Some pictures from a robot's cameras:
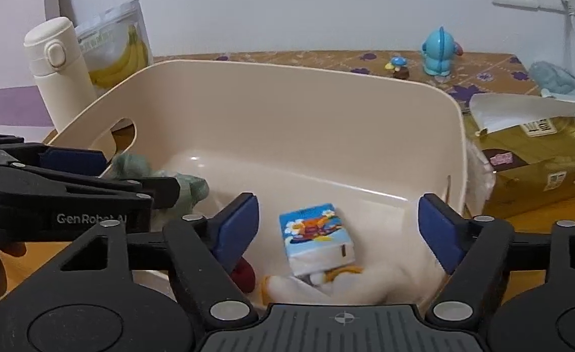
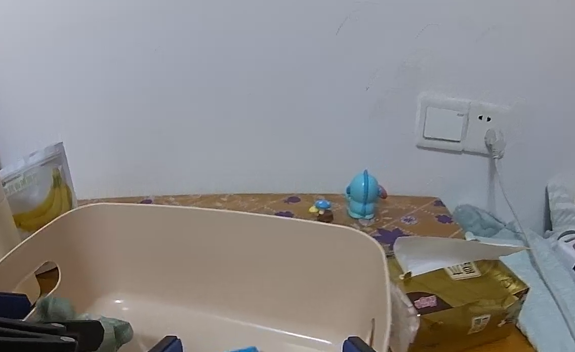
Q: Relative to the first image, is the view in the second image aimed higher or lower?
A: higher
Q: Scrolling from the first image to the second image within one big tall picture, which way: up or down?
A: up
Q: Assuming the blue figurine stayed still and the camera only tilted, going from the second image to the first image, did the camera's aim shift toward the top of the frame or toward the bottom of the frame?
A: toward the bottom of the frame
